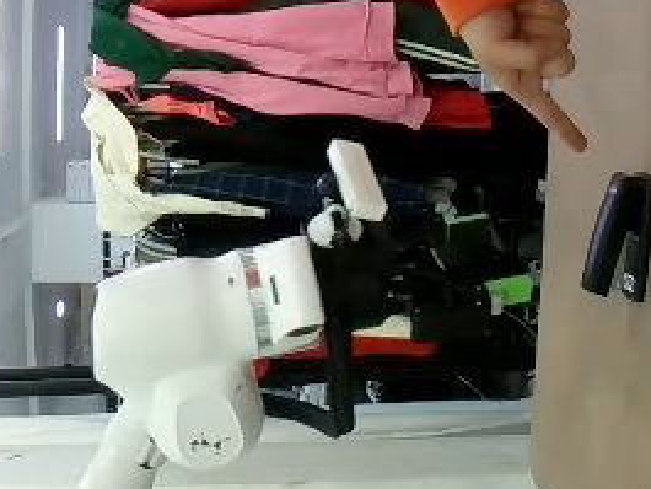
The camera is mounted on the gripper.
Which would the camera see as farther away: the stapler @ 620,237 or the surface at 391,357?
the surface at 391,357
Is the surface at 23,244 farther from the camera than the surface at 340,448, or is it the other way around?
the surface at 23,244
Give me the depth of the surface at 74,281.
around 5.68 metres
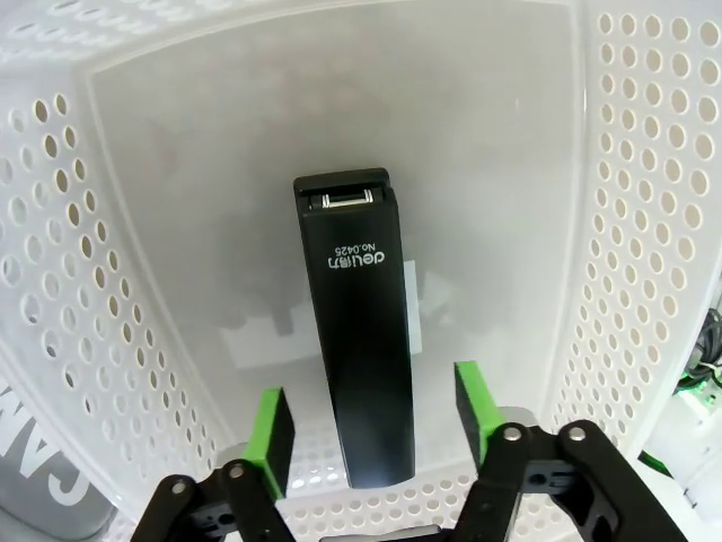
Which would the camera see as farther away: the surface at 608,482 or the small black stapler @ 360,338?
the small black stapler @ 360,338
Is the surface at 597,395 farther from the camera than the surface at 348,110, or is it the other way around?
the surface at 597,395
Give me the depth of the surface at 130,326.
around 0.14 metres
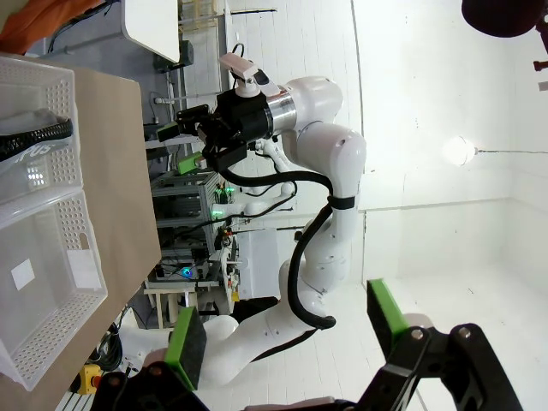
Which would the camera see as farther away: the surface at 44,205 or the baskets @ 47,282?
the baskets @ 47,282
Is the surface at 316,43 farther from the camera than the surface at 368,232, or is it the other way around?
the surface at 368,232
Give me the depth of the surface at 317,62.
around 3.48 metres
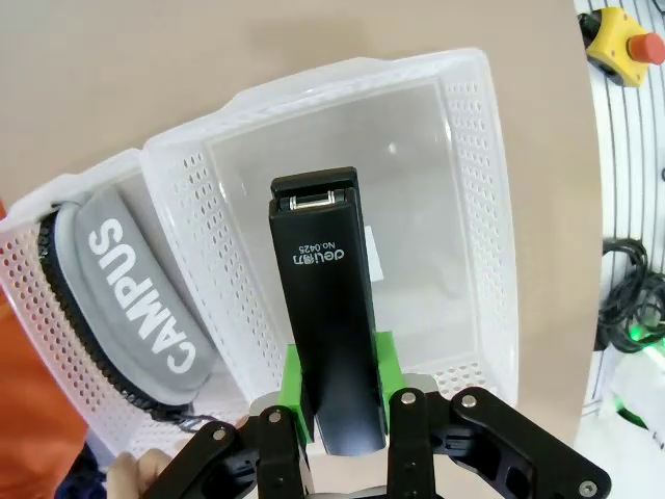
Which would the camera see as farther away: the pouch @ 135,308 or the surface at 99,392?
the surface at 99,392
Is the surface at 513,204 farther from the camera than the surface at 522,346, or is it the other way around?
the surface at 522,346
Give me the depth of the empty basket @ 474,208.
around 0.28 metres
